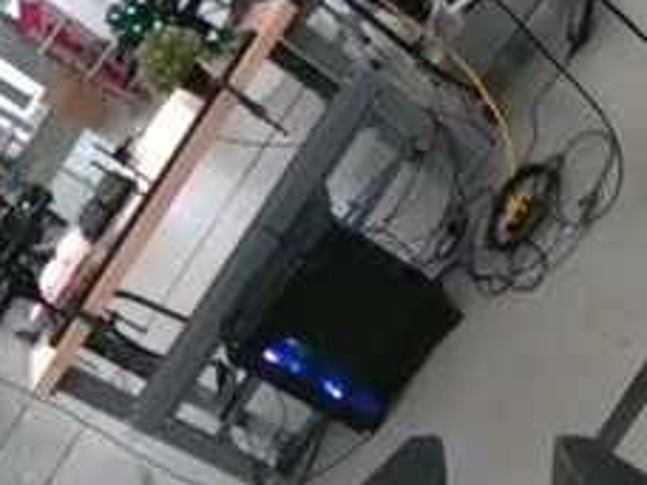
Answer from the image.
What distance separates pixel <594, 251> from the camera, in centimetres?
Roughly 227.0cm
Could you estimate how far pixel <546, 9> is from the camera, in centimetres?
Roughly 301.6cm
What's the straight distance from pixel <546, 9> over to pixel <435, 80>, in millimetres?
Roughly 434mm
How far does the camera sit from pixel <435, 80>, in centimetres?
Roughly 302.1cm
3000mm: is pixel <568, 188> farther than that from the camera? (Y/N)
N
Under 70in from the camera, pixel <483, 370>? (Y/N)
N
